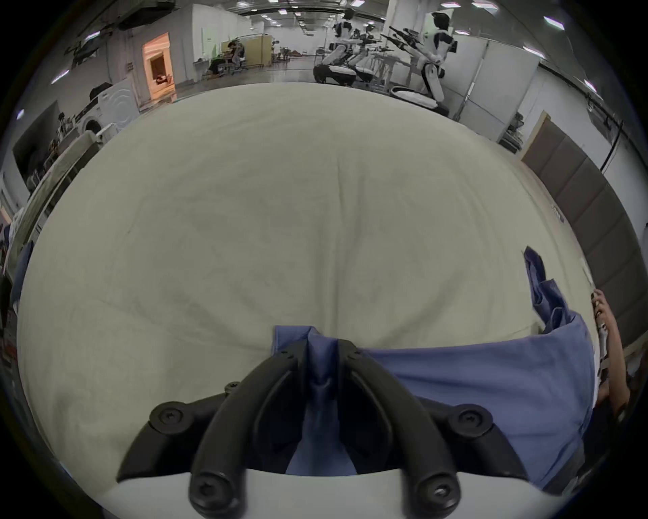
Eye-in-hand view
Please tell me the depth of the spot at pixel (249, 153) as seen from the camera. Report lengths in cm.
18.5
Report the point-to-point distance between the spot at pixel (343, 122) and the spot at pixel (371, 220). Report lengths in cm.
22.0
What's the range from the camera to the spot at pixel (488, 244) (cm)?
15.9
